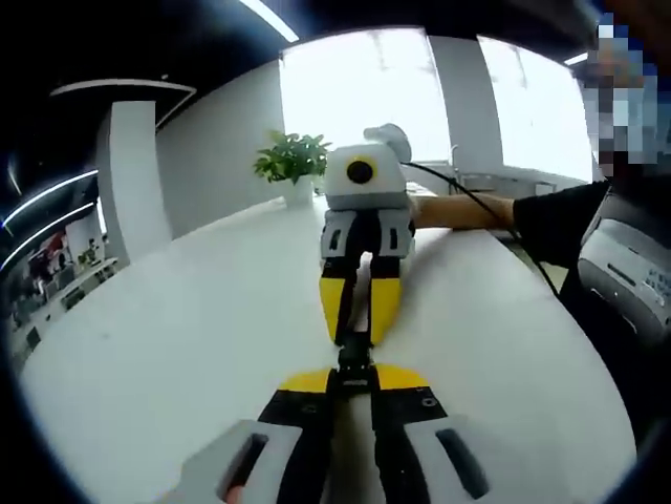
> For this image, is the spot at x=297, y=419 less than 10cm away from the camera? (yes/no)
Yes
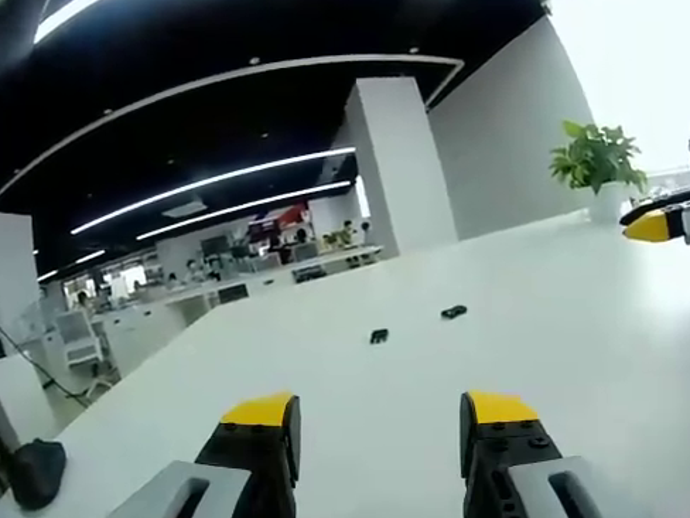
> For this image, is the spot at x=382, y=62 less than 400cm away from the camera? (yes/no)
Yes
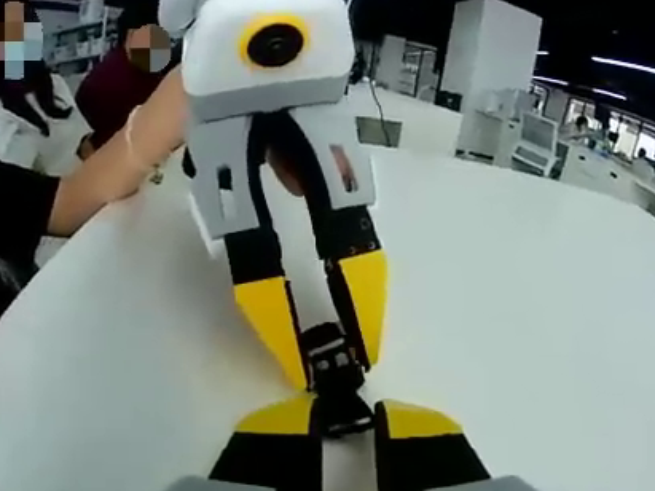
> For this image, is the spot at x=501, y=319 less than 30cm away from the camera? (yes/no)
Yes
